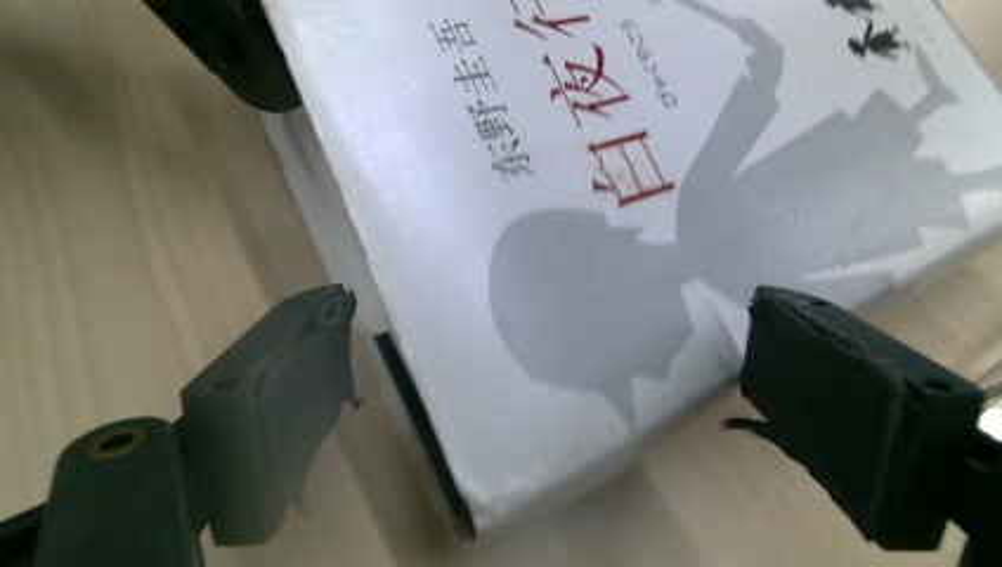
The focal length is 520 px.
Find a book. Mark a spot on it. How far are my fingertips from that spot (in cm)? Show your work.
Where the fingertips would meet: at (540, 312), depth ≈ 11.2 cm
Book: at (582, 164), depth ≈ 10.7 cm
Ahead = object depth - fingertip depth = 10.7 - 11.2 = -0.5 cm
Right of the fingertips ≈ 0.8 cm
Down from the fingertips ≈ -3.1 cm
Distance = √(ahead² + right² + down²) = √((-0.5)² + 0.8² + (-3.1)²) = 3.2 cm
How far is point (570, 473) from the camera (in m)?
0.091
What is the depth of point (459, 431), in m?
0.086
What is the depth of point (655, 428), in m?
0.099
